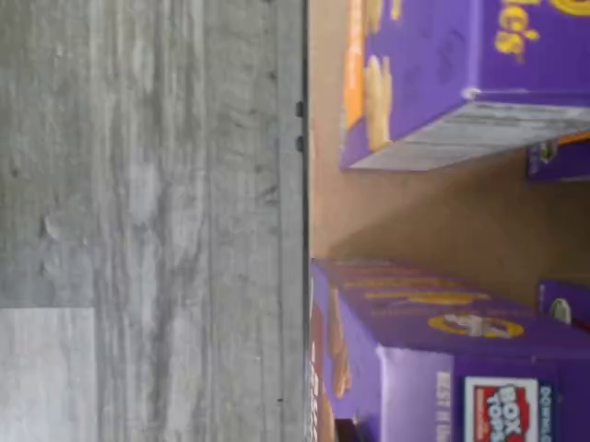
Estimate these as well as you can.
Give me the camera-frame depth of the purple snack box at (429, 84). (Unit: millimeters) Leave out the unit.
136
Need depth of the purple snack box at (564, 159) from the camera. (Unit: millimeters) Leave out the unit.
273
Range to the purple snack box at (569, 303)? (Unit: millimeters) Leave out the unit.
284
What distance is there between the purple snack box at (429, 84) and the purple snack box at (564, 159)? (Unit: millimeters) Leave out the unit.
168
